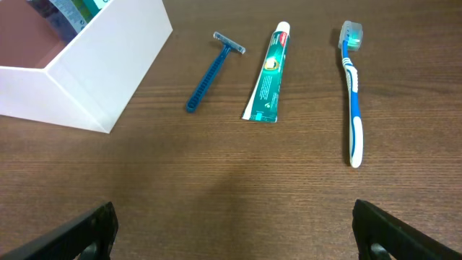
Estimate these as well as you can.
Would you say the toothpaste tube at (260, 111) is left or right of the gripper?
Right.
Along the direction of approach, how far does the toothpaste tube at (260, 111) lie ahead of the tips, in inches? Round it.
About 6 in along the axis.
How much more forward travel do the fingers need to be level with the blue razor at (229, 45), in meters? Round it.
About 0.25 m along the axis.
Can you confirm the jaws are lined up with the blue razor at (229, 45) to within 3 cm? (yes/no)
No
